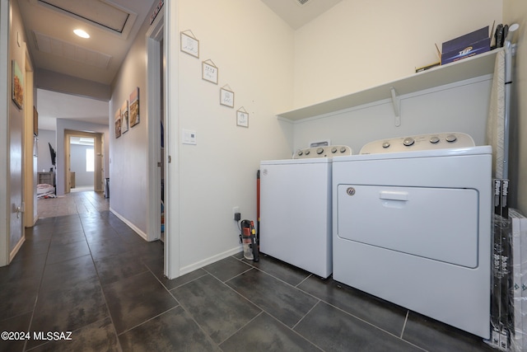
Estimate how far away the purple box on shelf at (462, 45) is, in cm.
118.2
